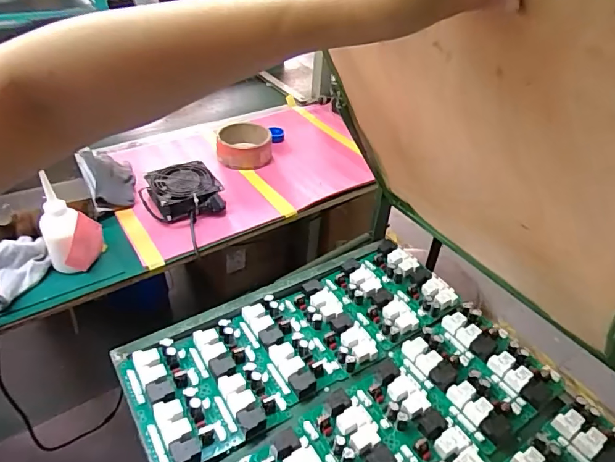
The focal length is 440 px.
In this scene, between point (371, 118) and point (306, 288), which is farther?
point (306, 288)

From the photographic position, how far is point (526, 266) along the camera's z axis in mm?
543

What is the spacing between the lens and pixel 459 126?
1.428ft

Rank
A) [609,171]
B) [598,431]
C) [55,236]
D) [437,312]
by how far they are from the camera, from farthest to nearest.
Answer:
[437,312] → [55,236] → [598,431] → [609,171]

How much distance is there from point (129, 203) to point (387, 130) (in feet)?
1.698

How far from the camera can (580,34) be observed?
0.252m

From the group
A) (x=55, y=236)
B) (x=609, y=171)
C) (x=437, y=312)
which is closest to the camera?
(x=609, y=171)

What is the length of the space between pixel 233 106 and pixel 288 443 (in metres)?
0.928

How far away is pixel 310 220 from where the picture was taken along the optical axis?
59.12 inches

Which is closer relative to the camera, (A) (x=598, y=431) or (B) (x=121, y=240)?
(A) (x=598, y=431)

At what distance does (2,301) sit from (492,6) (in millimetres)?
705

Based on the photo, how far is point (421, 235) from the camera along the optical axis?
76.21 inches

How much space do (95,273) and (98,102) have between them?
52.2cm

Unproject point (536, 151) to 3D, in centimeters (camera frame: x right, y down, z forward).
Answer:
(18.9, -6.5, 36.1)

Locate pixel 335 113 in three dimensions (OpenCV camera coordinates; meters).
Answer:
(0.078, -0.321, 1.205)

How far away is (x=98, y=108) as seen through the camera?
260 mm

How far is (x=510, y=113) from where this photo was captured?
0.358 meters

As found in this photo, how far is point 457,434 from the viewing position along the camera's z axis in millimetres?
580

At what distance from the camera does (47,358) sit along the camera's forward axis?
4.539 ft

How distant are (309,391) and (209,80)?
495 mm

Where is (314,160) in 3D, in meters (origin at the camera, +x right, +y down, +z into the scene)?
(0.016, -0.163, 1.013)

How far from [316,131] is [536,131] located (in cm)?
79.1

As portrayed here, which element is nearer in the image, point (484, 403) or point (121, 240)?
point (484, 403)
